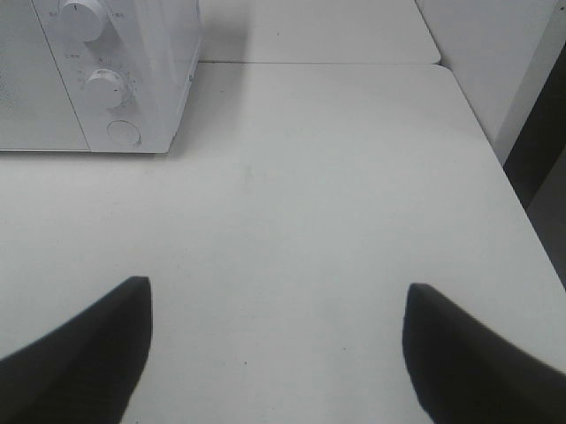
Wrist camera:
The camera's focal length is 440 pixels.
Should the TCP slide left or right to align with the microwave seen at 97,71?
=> left
